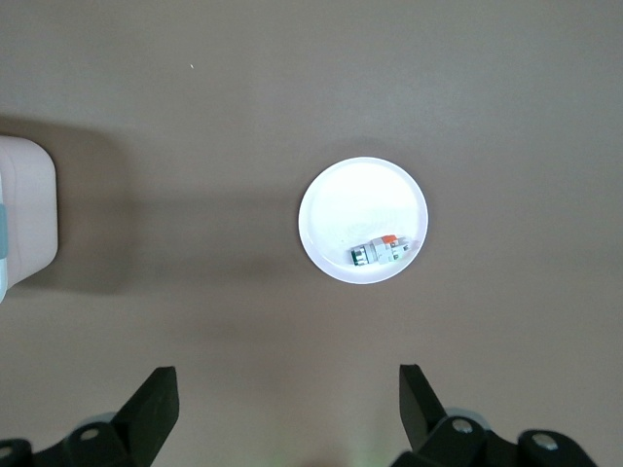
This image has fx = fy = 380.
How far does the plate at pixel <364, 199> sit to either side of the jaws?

It's 8.9 cm to the right.

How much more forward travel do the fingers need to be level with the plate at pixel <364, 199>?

Approximately 39.4 cm.

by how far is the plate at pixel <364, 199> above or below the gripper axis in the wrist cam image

Target offset 6.5 cm up.

